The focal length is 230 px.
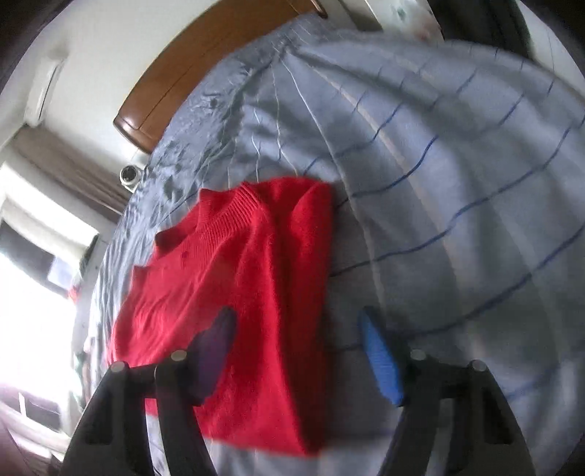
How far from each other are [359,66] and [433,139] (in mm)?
193

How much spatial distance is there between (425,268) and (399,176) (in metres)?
0.07

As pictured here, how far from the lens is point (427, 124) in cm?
12.2

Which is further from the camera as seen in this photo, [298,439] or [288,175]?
[288,175]

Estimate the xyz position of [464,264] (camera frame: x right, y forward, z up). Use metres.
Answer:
(0.089, 0.094, -0.008)

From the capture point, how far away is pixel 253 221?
0.19 meters

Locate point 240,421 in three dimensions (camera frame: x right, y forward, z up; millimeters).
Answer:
(-36, 111, -111)

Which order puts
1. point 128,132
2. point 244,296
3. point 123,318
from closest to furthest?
1. point 244,296
2. point 123,318
3. point 128,132

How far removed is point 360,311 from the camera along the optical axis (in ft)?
0.40

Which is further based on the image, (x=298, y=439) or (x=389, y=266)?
(x=389, y=266)

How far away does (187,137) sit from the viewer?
2.585ft

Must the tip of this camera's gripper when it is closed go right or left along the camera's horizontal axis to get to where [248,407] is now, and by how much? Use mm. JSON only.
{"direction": "left", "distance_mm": 31}

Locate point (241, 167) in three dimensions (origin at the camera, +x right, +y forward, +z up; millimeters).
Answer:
(-72, 277, 109)

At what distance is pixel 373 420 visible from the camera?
0.282 feet

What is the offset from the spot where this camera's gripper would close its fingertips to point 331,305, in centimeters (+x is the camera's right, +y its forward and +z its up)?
(2.1, 0.5, 0.2)

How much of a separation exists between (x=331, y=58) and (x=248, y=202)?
327mm

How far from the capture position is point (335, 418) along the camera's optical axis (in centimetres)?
9.7

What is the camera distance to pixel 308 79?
30.2 cm

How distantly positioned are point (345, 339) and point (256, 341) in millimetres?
56

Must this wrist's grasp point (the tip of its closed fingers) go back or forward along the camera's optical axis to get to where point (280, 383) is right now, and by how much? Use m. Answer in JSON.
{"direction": "back", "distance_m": 0.020}

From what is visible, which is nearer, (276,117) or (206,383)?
(206,383)

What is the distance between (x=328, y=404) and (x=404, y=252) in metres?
0.10

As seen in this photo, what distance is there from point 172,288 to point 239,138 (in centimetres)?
26.7

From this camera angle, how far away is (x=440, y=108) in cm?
12.3

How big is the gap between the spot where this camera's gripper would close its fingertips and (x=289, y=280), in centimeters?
2.2

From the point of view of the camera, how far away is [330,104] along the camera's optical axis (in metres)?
0.21

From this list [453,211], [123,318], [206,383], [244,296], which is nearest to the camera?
[206,383]
